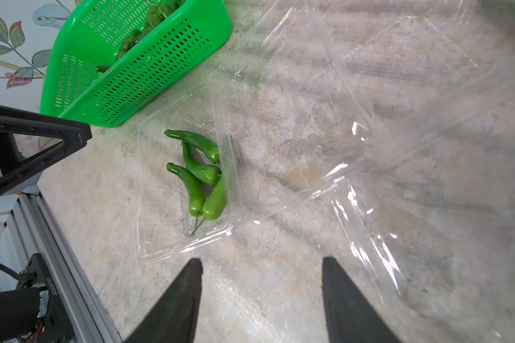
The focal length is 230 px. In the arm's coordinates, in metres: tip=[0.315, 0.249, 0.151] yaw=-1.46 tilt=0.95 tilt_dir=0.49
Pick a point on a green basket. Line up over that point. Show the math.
Green basket: at (83, 95)
Spot straight below the gripper: (330, 261)
Offset right in the image ≈ -0.308 m
Offset up in the image ≈ 0.194 m
Image right, in the arm's axes = (cos(yaw), sin(yaw)) = (cos(-1.46), sin(-1.46)) = (0.111, -0.994)
Image up, in the arm's axes = (-sin(yaw), cos(yaw)) = (0.994, 0.111)
Move = offset right × image right + offset up × image up = -0.308 × (0.111, -0.994) + 0.194 × (0.994, 0.111) = (0.159, 0.328) m
Goal = tip + move = (0.315, 0.249) + (0.159, 0.328) = (0.474, 0.577) m
Distance to move = √(0.159² + 0.328²) = 0.365 m
Lined up to begin with (within 0.02 m)? 0.365 ≥ 0.02, so no
